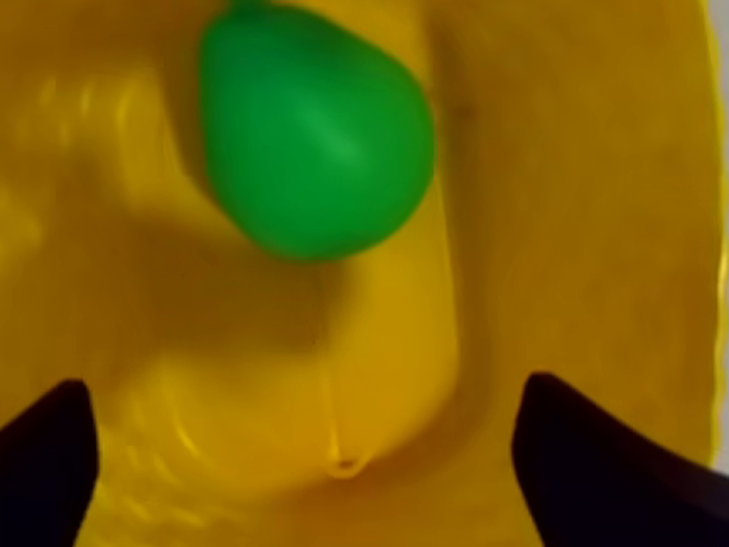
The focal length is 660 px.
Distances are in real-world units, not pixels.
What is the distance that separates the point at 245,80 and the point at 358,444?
0.464 feet

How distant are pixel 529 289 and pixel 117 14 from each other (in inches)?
6.07

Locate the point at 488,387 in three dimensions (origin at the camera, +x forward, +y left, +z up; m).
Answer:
(0.228, -0.045, -0.040)

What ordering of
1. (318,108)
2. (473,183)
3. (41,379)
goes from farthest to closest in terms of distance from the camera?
(473,183) > (41,379) > (318,108)

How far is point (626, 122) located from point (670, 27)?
31mm

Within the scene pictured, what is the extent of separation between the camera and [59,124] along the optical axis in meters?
0.181

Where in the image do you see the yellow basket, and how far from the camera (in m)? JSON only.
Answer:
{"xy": [574, 213], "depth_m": 0.187}

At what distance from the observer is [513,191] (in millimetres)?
203

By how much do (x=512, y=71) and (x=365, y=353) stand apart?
109 millimetres

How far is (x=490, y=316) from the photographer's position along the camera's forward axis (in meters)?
0.222

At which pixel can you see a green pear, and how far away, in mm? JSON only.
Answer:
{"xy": [314, 127], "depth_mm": 152}

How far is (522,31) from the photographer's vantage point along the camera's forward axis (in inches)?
6.68

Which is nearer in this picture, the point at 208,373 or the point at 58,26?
the point at 58,26

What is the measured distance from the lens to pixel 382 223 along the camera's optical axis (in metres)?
0.168

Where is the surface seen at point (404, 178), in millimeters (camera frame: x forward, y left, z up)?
(165, -10, 24)

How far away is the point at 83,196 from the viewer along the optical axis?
193 millimetres

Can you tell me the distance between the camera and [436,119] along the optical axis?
210 millimetres

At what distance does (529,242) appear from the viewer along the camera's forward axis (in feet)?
0.671

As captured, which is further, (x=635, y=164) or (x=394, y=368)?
(x=394, y=368)
